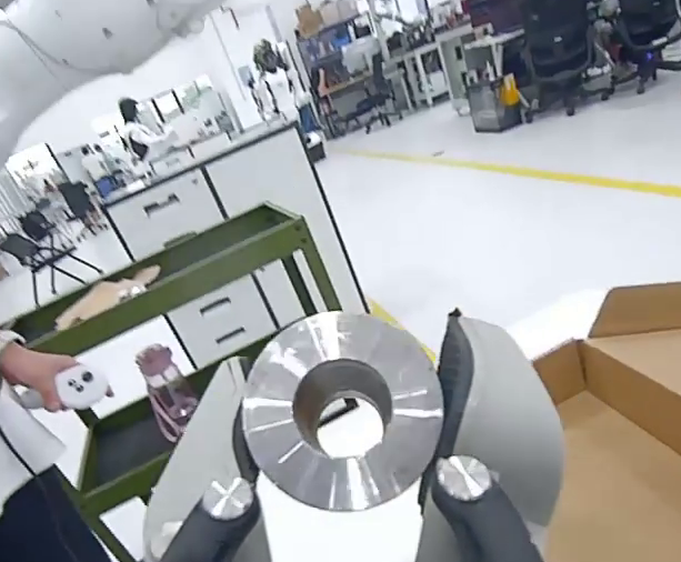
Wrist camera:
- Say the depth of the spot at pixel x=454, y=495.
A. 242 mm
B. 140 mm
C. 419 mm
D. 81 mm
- D
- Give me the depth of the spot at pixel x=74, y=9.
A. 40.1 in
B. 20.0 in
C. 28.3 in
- B
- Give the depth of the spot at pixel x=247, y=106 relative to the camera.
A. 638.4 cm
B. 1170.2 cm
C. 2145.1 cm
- A
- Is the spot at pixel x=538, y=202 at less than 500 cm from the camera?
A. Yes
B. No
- A
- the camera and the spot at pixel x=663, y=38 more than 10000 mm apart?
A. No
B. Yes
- A
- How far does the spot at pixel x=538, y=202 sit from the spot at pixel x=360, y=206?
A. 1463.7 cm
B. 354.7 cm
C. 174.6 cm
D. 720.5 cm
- C
